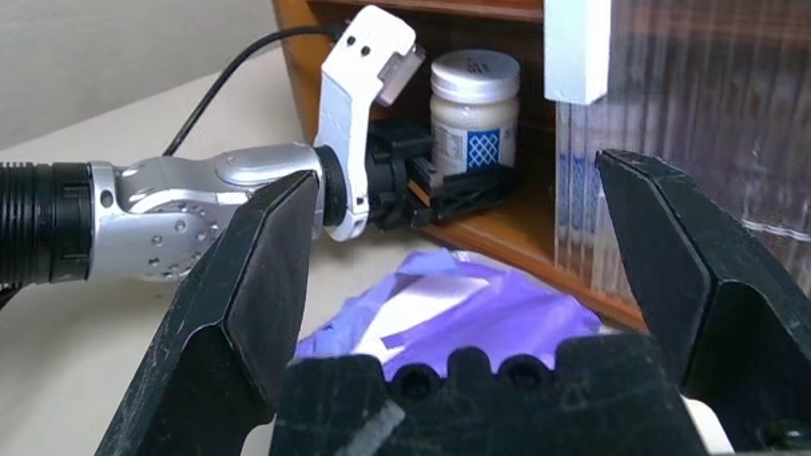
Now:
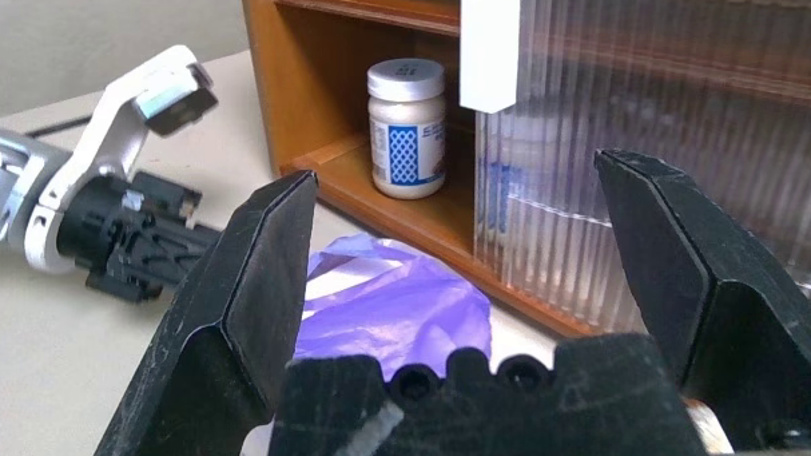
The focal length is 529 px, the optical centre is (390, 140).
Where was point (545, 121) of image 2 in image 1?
[646, 108]
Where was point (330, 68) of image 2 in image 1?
hidden
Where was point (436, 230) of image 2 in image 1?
[507, 235]
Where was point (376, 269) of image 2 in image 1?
[461, 289]
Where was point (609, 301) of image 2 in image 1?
hidden
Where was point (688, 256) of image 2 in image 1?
on the gripper
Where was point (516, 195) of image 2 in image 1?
hidden
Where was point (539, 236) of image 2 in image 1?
hidden
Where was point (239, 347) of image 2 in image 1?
on the gripper
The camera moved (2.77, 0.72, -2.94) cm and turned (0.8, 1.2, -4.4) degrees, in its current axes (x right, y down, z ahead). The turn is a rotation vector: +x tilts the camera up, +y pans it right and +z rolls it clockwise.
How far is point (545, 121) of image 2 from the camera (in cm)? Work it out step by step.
Same point in image 1: (646, 108)
Lens distortion: small
With the camera's turn undone = (646, 108) rotated by (-0.8, -1.2, 4.4) degrees = (634, 135)
Disparity in x = 634 - 545 = 89 px
Pixels from centre = 634 - 390 = 244 px
Depth = (focal length · move right - pixels from centre · move ahead) / disparity = (529 · 2.77 - 244 · (-2.94)) / 89 = (1465.33 - (-717.36)) / 89 = 2182.69 / 89 = 24.5 cm
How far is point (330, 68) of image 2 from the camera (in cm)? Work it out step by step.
Same point in image 1: hidden, so can't triangulate
Depth by eye ≈ 43.8 cm
